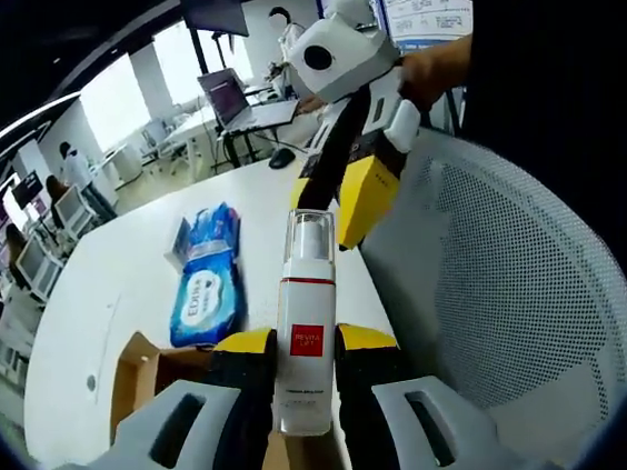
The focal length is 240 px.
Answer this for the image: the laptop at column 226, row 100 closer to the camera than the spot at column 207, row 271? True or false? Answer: False
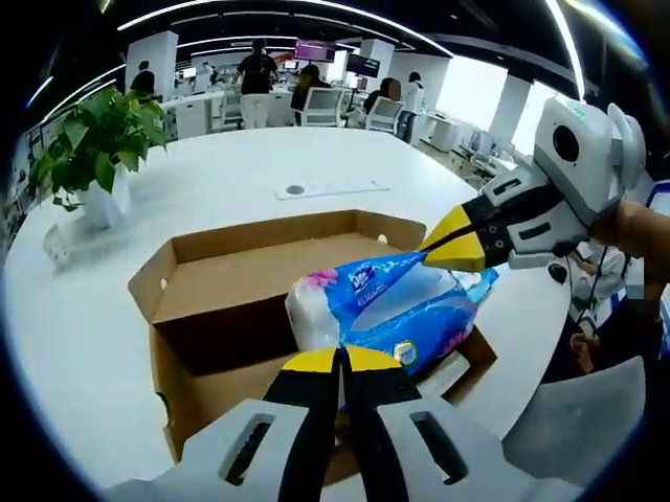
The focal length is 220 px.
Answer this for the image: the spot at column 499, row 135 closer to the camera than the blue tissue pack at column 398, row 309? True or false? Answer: False
